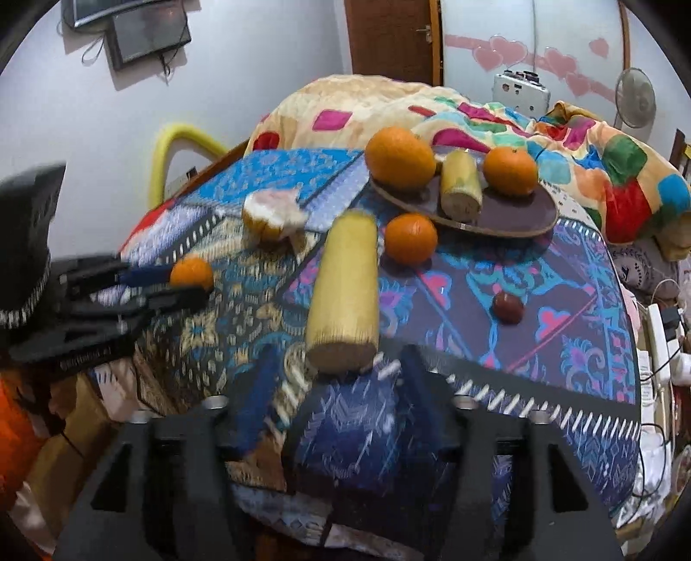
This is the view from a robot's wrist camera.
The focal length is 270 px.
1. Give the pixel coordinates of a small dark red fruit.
(508, 306)
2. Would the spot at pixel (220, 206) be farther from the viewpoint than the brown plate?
Yes.
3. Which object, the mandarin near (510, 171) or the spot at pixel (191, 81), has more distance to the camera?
The more distant is the spot at pixel (191, 81).
